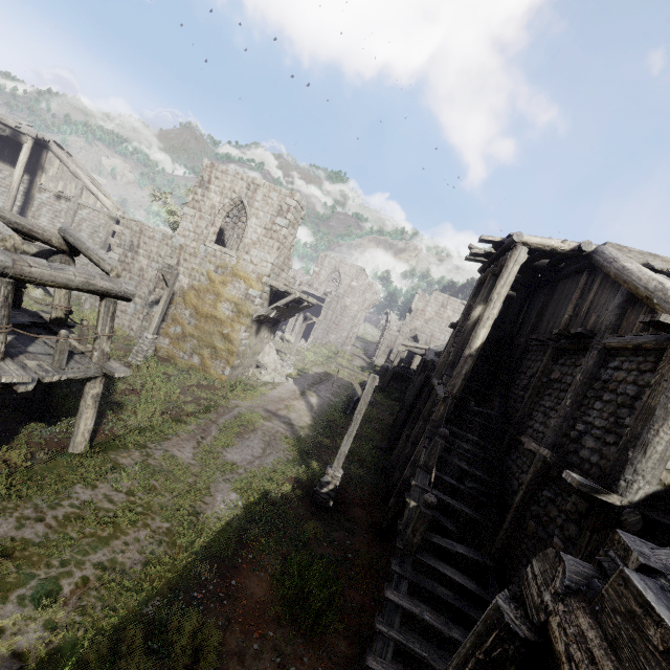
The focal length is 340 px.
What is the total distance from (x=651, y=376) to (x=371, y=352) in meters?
42.0

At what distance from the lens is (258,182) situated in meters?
18.7

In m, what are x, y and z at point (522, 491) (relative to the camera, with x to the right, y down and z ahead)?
(4.31, 3.59, 7.69)

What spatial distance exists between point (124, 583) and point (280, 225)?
16.3 meters

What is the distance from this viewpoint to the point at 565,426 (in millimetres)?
7465

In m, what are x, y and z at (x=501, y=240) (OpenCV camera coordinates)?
(5.51, -3.13, 11.06)

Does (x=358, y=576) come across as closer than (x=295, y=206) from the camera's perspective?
Yes

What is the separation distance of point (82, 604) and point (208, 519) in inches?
126

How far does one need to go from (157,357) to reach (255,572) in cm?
1455

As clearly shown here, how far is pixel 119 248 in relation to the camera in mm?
21156

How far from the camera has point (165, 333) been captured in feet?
63.7

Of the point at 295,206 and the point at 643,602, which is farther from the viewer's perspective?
the point at 295,206

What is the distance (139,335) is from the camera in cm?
1966

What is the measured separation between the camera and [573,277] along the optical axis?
10898 millimetres

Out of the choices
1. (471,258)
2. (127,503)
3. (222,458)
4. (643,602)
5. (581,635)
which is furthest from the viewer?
(471,258)

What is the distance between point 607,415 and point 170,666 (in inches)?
345

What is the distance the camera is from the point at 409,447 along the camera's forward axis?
42.9 ft

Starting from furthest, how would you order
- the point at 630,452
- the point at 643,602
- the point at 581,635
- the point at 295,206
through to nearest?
the point at 295,206
the point at 630,452
the point at 581,635
the point at 643,602

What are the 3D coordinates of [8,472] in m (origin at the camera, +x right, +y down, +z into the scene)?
(-7.86, 3.32, 8.08)

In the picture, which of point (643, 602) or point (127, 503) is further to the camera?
point (127, 503)

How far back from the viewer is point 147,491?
884cm

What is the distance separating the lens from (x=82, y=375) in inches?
344

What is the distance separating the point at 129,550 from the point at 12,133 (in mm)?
26747
